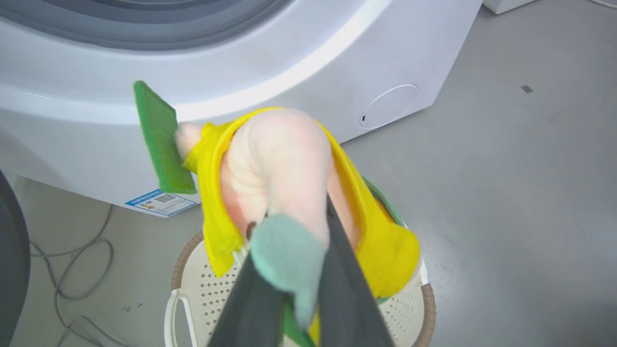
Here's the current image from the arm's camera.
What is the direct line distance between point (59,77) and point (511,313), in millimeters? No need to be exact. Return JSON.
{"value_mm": 655}
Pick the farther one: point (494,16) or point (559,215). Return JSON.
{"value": "point (494,16)"}
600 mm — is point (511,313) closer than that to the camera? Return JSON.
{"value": true}
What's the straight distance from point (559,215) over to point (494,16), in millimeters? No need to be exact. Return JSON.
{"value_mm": 510}
